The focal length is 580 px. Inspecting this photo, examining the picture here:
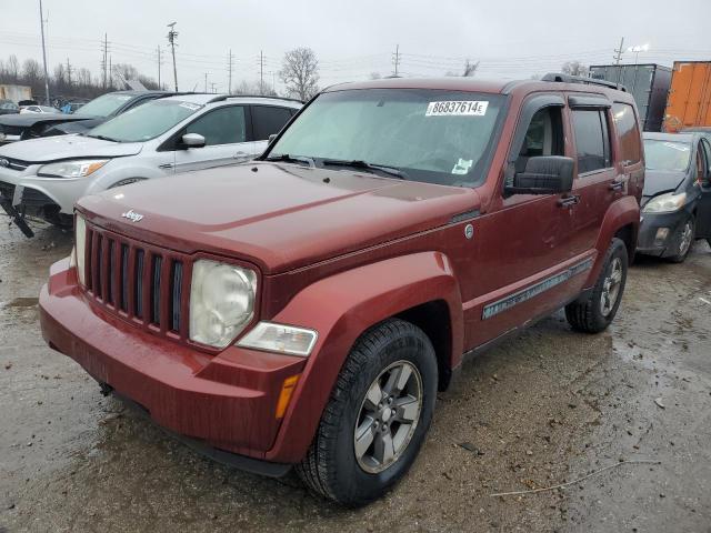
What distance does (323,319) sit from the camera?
2.07 meters

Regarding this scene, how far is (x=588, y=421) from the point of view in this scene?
3.44 metres

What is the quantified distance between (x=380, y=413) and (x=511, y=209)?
1369mm

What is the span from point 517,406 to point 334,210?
6.17 feet

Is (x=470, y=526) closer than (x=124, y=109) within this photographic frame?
Yes

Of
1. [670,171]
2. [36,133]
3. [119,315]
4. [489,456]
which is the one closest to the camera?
[119,315]

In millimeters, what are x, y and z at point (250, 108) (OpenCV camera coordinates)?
(-1346, -2030, 7422)

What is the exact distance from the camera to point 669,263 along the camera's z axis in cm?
751

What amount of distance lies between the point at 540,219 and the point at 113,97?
931cm

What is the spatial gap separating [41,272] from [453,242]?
15.3ft

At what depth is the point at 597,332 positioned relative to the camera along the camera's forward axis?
4.83m

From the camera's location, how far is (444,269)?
2.67m

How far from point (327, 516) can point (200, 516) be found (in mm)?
538

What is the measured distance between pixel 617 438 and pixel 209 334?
7.92 feet

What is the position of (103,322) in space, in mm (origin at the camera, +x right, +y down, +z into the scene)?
(-1080, 241, 2484)

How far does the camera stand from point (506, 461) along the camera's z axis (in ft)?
9.79

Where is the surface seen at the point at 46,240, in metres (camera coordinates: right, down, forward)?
(-3.73, -0.32, 6.99)

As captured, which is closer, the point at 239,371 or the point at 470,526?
the point at 239,371

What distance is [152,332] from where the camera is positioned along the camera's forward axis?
2.30m

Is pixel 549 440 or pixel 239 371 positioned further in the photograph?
pixel 549 440

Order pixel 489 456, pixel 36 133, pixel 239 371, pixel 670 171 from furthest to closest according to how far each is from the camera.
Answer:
pixel 36 133, pixel 670 171, pixel 489 456, pixel 239 371

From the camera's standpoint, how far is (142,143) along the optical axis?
6531 mm

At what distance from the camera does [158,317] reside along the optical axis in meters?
2.31
